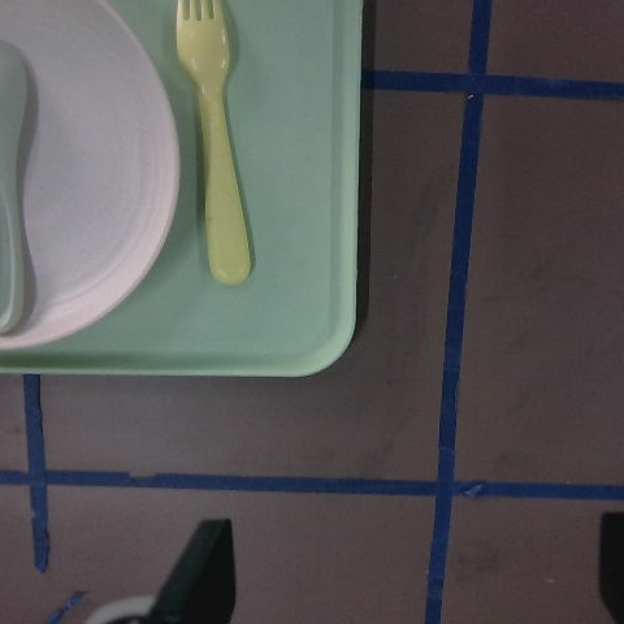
Looking at the image, is the plate near (100, 163) situated on the gripper's left or right? Left.
Along the gripper's forward direction, how far do the fingertips have left to the plate near (100, 163)? 170mm.
Depth to the fork, please. 307mm.
Left of the end effector or right of it, where's the fork? Left.
